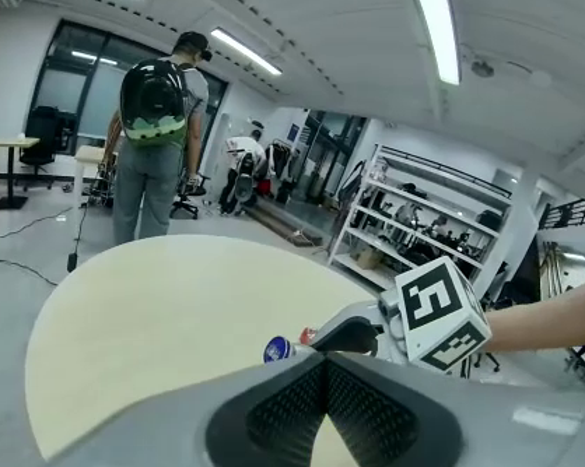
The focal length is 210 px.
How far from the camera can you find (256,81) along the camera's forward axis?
13.863ft

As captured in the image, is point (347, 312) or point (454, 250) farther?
point (454, 250)

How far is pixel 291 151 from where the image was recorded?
5524 millimetres

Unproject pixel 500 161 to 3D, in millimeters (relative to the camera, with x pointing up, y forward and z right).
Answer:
(2403, 4507, 6157)

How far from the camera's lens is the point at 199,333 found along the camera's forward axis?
0.38m

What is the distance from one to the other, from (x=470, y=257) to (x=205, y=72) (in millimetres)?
5740

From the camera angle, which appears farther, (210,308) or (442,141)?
(442,141)

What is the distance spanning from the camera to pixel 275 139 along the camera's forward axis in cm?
538.6

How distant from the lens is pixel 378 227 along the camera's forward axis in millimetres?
3405

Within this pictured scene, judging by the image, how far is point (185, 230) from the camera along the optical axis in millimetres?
2659

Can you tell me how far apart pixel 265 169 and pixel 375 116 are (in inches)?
114.87

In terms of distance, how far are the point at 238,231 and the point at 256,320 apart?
113.29 inches

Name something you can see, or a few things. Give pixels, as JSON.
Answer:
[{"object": "green backpack", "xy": [153, 109]}]

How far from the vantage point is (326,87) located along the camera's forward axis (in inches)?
133.80

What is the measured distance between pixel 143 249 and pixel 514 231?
3319 mm

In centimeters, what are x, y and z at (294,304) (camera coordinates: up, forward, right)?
(-20.5, 59.2, 0.4)

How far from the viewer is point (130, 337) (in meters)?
0.30

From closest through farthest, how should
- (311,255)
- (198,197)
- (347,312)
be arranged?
(347,312) → (311,255) → (198,197)
